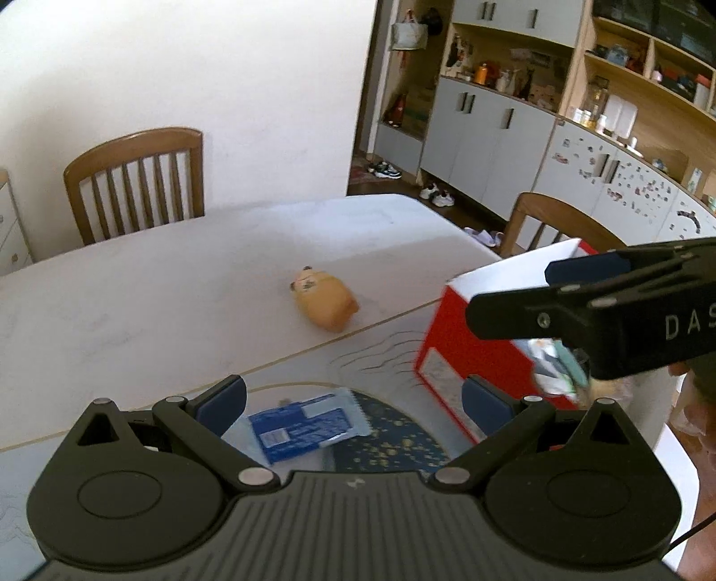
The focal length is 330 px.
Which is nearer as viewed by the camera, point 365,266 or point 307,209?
point 365,266

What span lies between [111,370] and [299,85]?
1.080 meters

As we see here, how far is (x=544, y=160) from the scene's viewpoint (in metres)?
1.657

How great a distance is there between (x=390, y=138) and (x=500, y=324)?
300.6 cm

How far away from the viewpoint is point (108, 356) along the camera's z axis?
0.878 ft

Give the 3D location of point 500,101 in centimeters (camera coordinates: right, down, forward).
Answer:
(95.0, -127.5, 175.5)

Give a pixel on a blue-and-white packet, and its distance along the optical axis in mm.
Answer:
[301, 423], 248 mm

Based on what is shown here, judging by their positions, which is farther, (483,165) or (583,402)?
(483,165)

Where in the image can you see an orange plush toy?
[326, 301]

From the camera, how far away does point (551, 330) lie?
108 millimetres

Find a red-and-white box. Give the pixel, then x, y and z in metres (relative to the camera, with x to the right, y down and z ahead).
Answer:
(475, 353), at (0.092, 0.043, 0.244)

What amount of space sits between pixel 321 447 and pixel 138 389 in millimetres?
176

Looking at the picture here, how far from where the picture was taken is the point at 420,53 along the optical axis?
228.9cm

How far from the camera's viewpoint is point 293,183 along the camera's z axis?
1.235 metres

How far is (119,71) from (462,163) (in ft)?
7.179

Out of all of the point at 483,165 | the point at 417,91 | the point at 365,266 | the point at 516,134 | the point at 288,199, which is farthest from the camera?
the point at 417,91

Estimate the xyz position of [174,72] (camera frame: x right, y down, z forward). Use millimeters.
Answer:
(-540, -673, 723)

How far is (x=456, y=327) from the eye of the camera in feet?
0.834

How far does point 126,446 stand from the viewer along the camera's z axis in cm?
5.9

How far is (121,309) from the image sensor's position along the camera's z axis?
316mm
